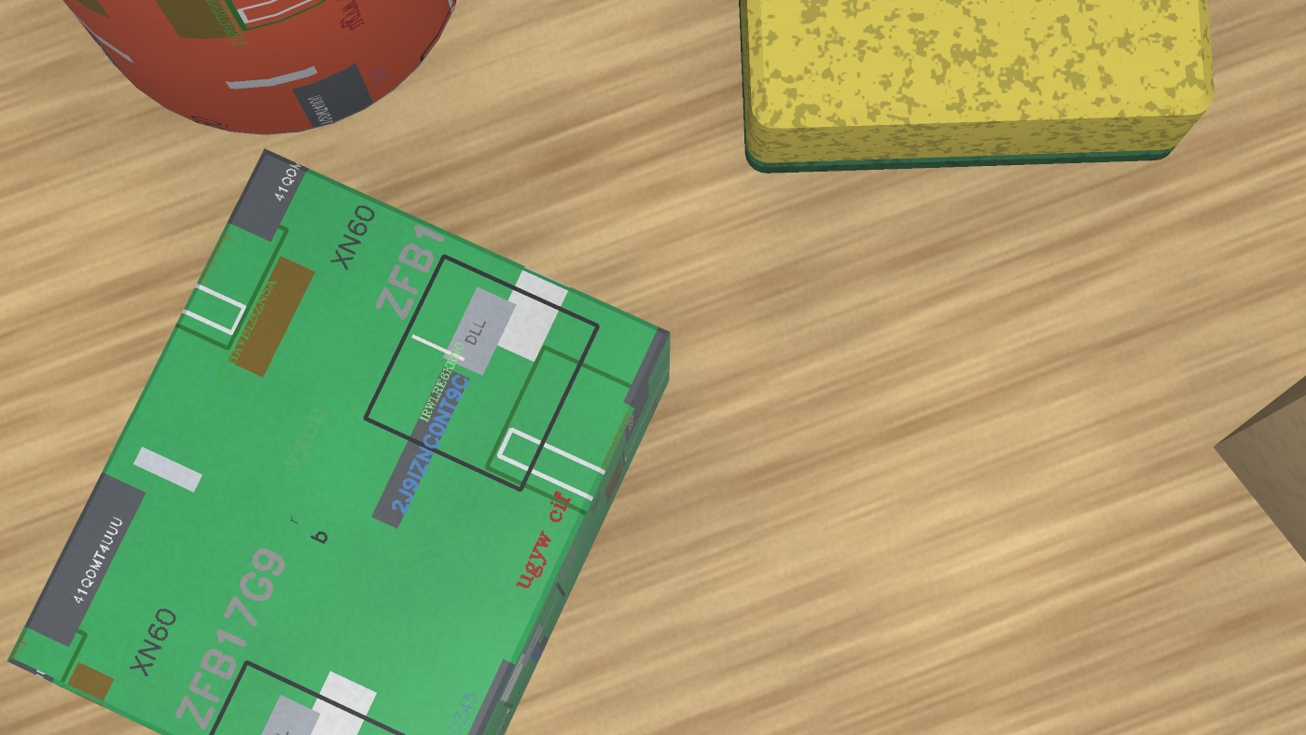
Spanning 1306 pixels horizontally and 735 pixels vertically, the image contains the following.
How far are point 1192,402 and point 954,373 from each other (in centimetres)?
3.9

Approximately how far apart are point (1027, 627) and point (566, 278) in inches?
3.72

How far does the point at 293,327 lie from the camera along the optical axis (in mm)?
339

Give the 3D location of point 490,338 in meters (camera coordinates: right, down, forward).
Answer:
(-0.024, -0.004, 0.339)

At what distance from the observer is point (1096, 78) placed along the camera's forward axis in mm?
360

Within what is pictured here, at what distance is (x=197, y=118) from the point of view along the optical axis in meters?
0.38

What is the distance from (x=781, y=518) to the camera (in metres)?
0.38

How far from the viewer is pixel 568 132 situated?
15.41 inches

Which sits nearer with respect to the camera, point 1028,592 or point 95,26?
point 95,26

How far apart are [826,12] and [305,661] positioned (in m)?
0.13

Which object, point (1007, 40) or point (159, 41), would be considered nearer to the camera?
point (159, 41)

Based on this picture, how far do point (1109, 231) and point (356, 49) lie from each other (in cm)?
12.8

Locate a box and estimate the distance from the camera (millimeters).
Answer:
(347,481), 335 millimeters

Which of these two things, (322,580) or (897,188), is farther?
(897,188)

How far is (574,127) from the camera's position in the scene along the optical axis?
15.41 inches

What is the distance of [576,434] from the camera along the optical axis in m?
0.34

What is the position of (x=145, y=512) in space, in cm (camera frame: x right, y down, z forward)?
(-7.3, 2.1, 33.5)

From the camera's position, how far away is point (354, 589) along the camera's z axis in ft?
1.09
